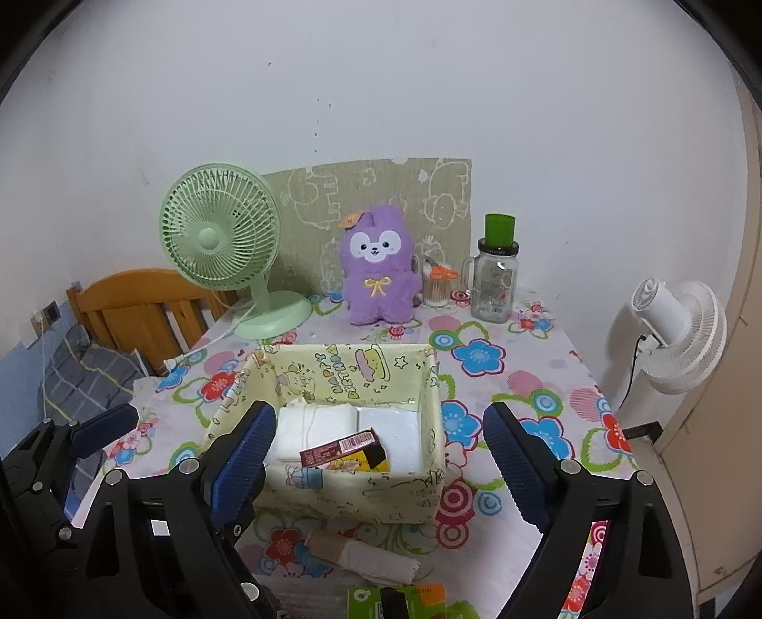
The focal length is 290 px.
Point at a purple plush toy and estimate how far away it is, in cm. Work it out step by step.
Position in the image: (375, 276)
Endpoints: (343, 270), (411, 261)
Size in the image = √((411 - 343)² + (270 - 261)²) = 69 px
Real size ≈ 12.5 cm
Distance from the camera = focal length × real size / size in the image = 290 × 12.5 / 69 = 52.5 cm
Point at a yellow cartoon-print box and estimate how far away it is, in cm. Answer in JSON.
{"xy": [352, 490], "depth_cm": 18.1}
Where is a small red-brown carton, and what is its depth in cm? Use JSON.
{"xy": [341, 447], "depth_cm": 24.1}
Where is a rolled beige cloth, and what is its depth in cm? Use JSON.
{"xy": [361, 553], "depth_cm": 19.1}
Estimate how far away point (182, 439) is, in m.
0.314
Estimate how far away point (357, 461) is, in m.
0.238
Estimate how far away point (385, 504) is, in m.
0.195
